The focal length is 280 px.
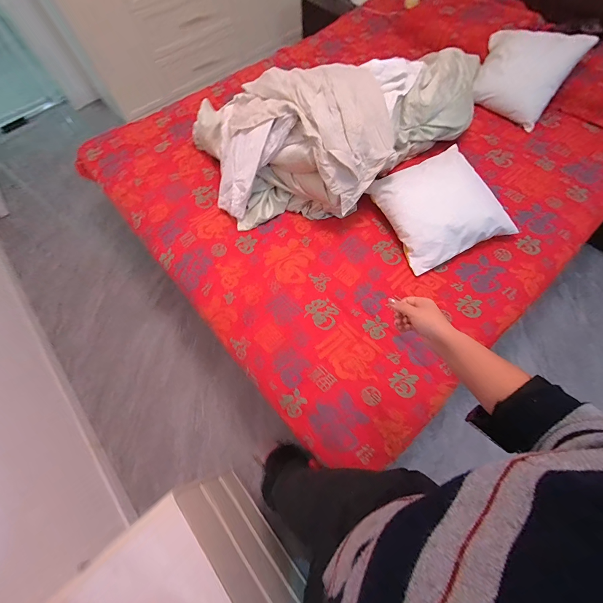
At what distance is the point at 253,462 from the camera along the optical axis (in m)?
1.238

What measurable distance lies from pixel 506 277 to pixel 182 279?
3.808 feet

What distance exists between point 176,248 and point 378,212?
2.607ft

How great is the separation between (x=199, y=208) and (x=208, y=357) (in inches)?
29.64

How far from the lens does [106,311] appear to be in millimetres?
1613

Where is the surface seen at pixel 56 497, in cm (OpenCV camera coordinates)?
(-86.8, 69.3, 100.7)

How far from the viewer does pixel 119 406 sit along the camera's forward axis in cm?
137.0

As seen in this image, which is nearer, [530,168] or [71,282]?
[530,168]

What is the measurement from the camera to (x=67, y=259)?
1.758 meters

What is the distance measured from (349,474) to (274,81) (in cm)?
119.4

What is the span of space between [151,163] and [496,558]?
1566mm

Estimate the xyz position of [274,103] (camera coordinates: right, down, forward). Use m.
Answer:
(-0.084, -0.618, 0.896)

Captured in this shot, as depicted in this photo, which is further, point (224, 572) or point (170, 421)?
point (170, 421)

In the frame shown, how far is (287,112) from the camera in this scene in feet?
2.859

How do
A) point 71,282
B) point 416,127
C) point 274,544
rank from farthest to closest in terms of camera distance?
1. point 71,282
2. point 416,127
3. point 274,544

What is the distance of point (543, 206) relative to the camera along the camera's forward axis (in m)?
1.122

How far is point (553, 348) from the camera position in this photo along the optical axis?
1.473 metres

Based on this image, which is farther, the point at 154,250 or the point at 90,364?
the point at 90,364

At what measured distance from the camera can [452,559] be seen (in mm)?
200

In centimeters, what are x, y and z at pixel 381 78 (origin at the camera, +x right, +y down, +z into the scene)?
(30.8, -85.7, 109.6)

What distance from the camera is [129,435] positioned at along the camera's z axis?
132.1cm

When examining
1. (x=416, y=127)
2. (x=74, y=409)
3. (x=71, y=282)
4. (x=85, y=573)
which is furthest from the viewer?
(x=71, y=282)

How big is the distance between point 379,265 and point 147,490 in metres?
1.373
